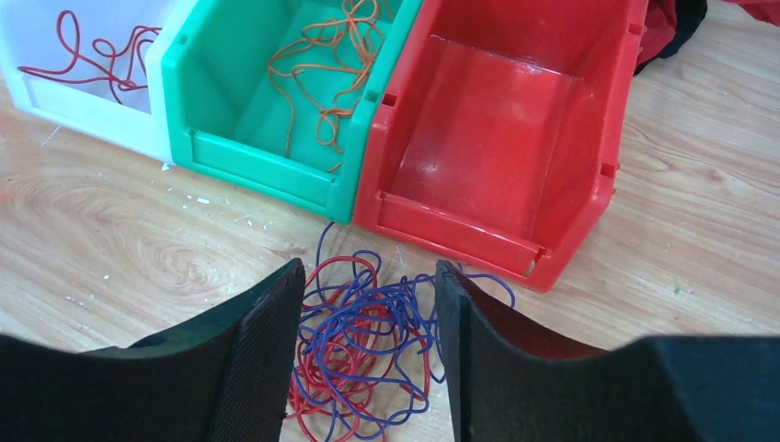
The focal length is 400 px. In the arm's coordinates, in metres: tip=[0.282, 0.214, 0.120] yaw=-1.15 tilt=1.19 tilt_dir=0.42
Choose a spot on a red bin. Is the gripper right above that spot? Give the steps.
Red bin: pixel (486, 188)
Going straight down, the gripper lands at: (379, 301)
Gap right in the image ≈ 0.071 m
Gap up in the image ≈ 0.076 m
Image right, in the arm's axes = (cos(yaw), sin(yaw)) = (cos(-1.15), sin(-1.15)) = (0.408, -0.913)
Image up, in the arm's axes = (-sin(yaw), cos(yaw)) = (0.913, 0.408)
Move = gap right × image right + gap up × image up = 0.071 × (0.408, -0.913) + 0.076 × (0.913, 0.408) = (0.098, -0.034) m
Goal = tip + move = (0.282, 0.214) + (0.098, -0.034) = (0.380, 0.180) m
Distance to move = √(0.098² + (-0.034)²) = 0.104 m
Lined up (within 0.02 m)? 0.104 ≥ 0.02, so no
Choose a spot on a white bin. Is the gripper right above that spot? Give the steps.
White bin: pixel (79, 106)
Going straight down, the gripper lands at: (379, 301)
Gap right in the image ≈ -0.193 m
Gap up in the image ≈ 0.120 m
Image right, in the arm's axes = (cos(yaw), sin(yaw)) = (cos(-1.15), sin(-1.15)) = (0.408, -0.913)
Image up, in the arm's axes = (-sin(yaw), cos(yaw)) = (0.913, 0.408)
Move = gap right × image right + gap up × image up = -0.193 × (0.408, -0.913) + 0.120 × (0.913, 0.408) = (0.031, 0.225) m
Goal = tip + move = (0.282, 0.214) + (0.031, 0.225) = (0.313, 0.439) m
Distance to move = √(0.031² + 0.225²) = 0.227 m
Lined up (within 0.02 m)? 0.227 ≥ 0.02, so no
